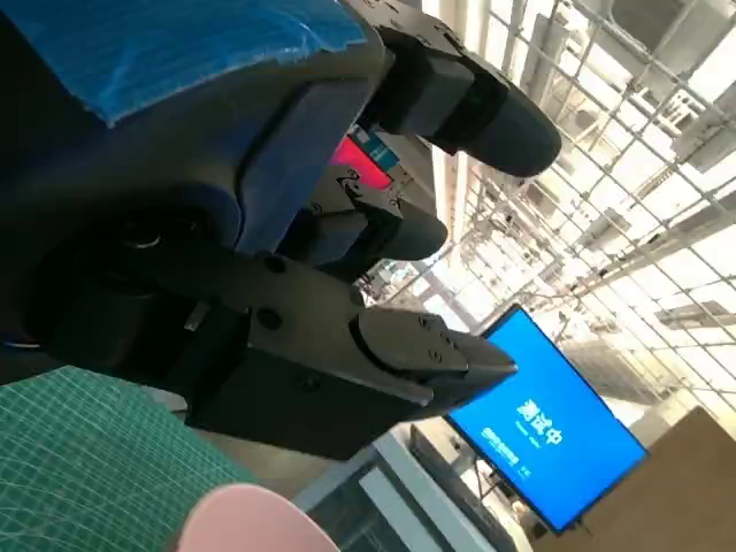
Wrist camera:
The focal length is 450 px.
- distance from camera to the surface at 119,474: 35 cm
- the surface at 29,395 distance to camera: 33 cm
- depth reading for the surface at 123,449: 37 cm
